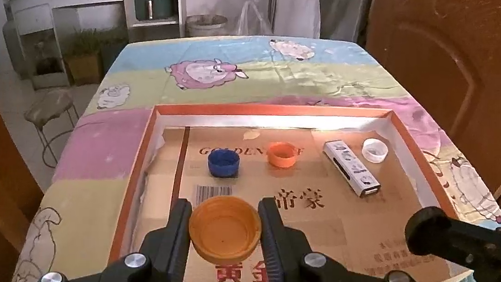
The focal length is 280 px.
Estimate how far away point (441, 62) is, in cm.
60.0
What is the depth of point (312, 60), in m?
0.506
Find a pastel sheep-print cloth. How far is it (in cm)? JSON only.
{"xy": [275, 75], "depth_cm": 44.9}
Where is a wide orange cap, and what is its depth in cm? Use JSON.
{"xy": [225, 233], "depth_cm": 11.1}
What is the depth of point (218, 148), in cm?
30.7
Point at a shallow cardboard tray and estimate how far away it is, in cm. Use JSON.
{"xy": [142, 162], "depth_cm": 26.5}
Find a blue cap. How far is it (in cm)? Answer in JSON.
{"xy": [224, 163], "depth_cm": 26.8}
